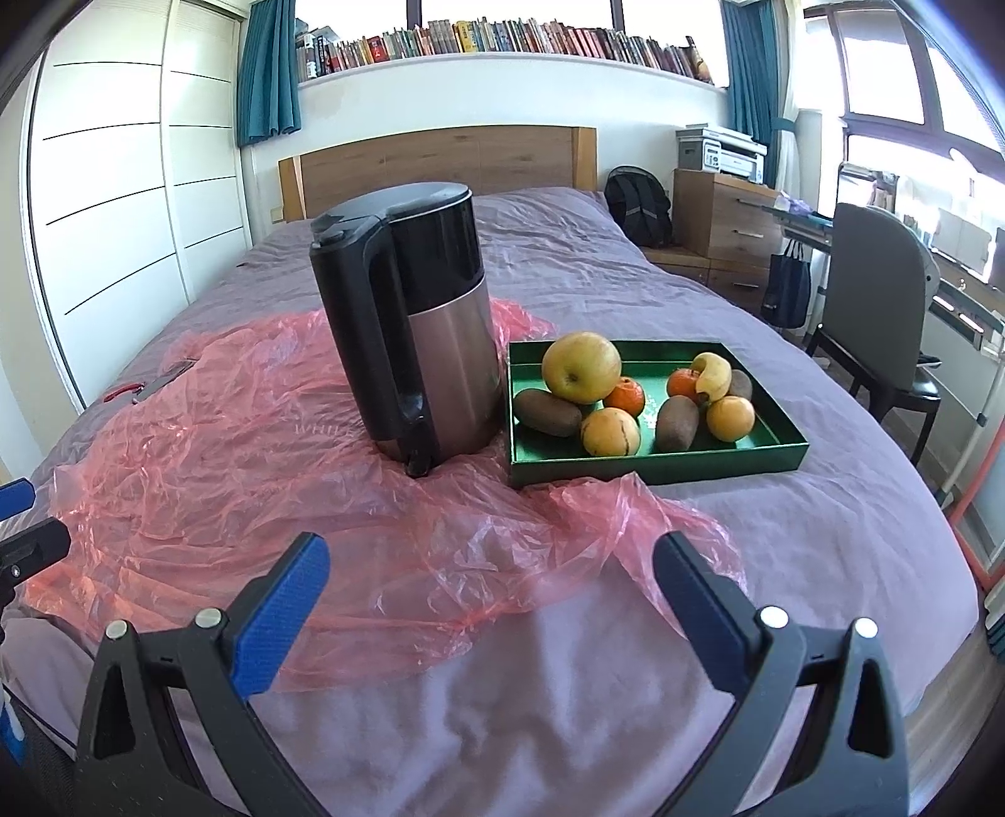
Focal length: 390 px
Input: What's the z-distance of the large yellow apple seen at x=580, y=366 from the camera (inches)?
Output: 13.3 in.
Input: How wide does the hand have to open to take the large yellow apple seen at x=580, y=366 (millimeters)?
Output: 75 mm.
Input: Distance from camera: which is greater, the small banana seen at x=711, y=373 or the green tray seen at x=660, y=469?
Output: The small banana.
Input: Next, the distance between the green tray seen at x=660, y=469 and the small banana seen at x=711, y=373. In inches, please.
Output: 5.1 in.
